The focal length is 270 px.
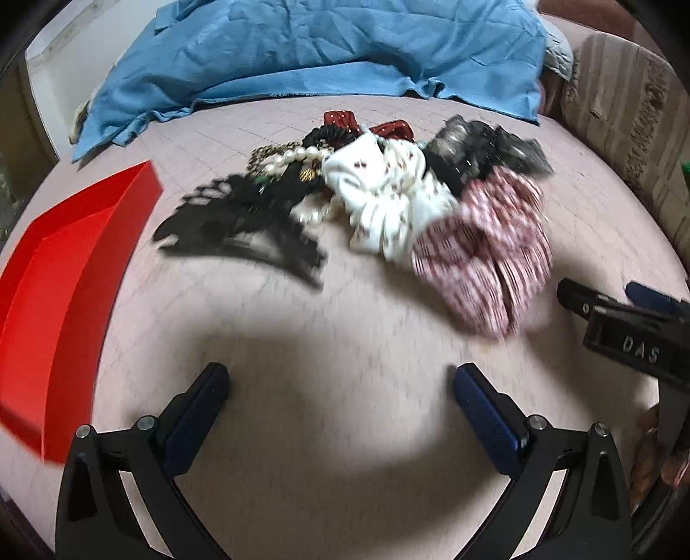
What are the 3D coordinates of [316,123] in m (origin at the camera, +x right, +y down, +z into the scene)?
(-0.029, -0.181, 0.249)

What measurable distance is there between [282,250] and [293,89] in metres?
0.35

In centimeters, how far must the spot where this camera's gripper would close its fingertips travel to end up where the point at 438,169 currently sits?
11.8

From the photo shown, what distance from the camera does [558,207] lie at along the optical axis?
0.18m

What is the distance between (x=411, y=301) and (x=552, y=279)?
0.11 meters

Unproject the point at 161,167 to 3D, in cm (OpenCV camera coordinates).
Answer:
(-20.0, -13.4, 21.9)

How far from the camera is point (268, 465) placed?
0.08 metres

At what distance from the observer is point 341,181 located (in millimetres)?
132

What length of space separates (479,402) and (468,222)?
0.07 meters

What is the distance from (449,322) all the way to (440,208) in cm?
5.5

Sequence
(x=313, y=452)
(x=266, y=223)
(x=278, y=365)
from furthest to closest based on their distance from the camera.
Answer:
(x=266, y=223)
(x=278, y=365)
(x=313, y=452)

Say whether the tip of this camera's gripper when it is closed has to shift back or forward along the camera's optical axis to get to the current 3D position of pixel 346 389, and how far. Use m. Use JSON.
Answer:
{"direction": "back", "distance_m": 0.027}

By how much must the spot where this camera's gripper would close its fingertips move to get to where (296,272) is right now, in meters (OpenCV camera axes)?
(-0.025, -0.044, 0.008)

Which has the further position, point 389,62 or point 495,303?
point 389,62

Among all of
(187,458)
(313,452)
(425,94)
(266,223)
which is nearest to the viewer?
(187,458)

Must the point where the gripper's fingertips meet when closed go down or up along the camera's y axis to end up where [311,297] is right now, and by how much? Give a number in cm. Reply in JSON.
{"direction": "up", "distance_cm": 3.1}

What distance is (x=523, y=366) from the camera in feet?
0.35

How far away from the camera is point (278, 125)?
0.826 feet

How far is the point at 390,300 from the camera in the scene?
0.13 m

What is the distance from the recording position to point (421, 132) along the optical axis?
239mm

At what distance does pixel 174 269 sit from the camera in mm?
140

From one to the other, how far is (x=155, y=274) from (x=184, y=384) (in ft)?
0.26

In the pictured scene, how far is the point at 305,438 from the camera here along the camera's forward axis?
91 millimetres

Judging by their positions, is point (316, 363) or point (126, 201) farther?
point (126, 201)

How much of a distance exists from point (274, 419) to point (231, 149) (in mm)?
246

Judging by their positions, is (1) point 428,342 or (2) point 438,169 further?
(2) point 438,169

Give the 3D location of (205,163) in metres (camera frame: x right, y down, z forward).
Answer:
(-0.133, -0.121, 0.211)
